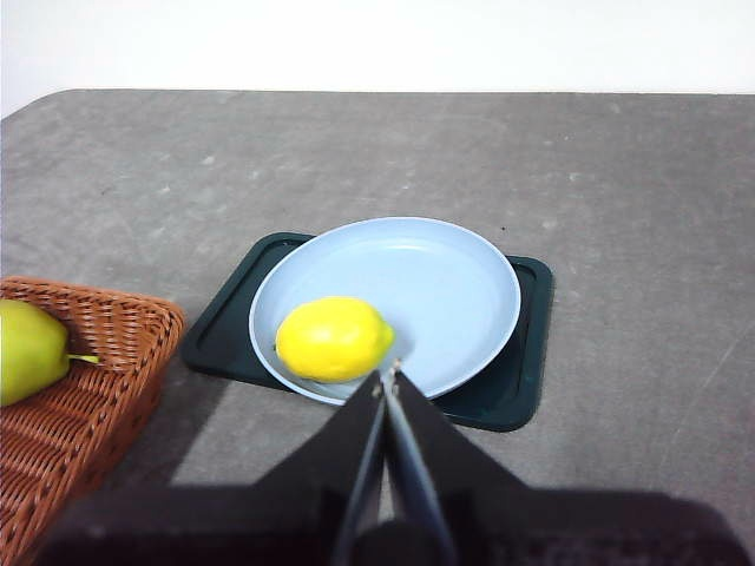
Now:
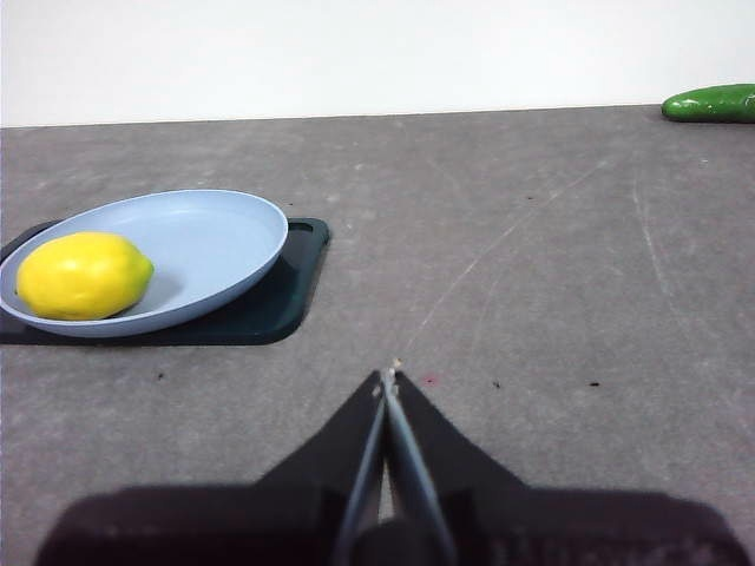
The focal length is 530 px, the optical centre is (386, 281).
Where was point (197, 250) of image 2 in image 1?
[419, 293]
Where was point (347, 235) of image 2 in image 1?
[572, 284]
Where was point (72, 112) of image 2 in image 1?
[269, 78]
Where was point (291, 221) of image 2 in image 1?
[513, 263]
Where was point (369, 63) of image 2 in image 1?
[589, 33]
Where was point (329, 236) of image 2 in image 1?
[552, 285]
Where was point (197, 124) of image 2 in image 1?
[390, 97]
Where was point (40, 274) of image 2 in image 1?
[300, 341]
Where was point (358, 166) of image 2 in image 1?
[573, 176]
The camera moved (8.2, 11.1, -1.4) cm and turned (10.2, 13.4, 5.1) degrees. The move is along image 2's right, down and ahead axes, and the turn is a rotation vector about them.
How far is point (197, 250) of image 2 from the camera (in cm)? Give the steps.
Same point in image 1: (419, 293)
Lens distortion: small
Corrected for the turn = (419, 293) rotated by (-10.2, -13.4, -5.1) degrees = (299, 392)
Shift in y = 392 - 250 = 142 px
Pixels from centre = 392 - 281 = 111 px
Depth = (focal length * move down - pixels from centre * move ahead) / shift = (530 * 11.1 - 111 * (-1.4)) / 142 = (5883 - (-155.4)) / 142 = 6038.4 / 142 = 42.5 cm
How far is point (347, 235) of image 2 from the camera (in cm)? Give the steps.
Same point in image 1: (572, 284)
Lens distortion: small
Corrected for the turn = (572, 284) rotated by (-10.2, -13.4, -5.1) degrees = (446, 366)
Shift in y = 366 - 235 = 131 px
Pixels from centre = 366 - 281 = 85 px
Depth = (focal length * move down - pixels from centre * move ahead) / shift = (530 * 11.1 - 85 * (-1.4)) / 131 = (5883 - (-119)) / 131 = 6002 / 131 = 45.8 cm
